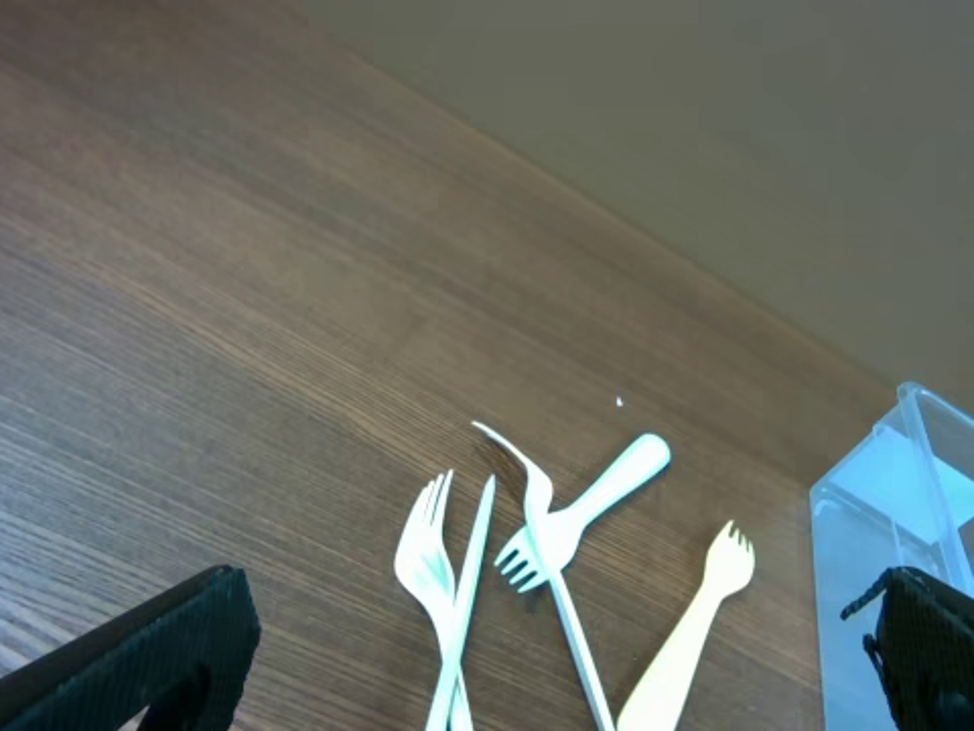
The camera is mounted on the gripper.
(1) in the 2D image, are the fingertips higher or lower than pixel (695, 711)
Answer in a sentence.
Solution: In the 2D image, the fingertips appear higher than pixel (695, 711).
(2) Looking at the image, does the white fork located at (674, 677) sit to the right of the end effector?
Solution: Yes.
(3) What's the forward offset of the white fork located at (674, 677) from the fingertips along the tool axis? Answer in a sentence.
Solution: The along-axis distance from the fingertips to the white fork located at (674, 677) works out to 13.1 cm.
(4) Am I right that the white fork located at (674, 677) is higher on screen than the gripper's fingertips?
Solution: No.
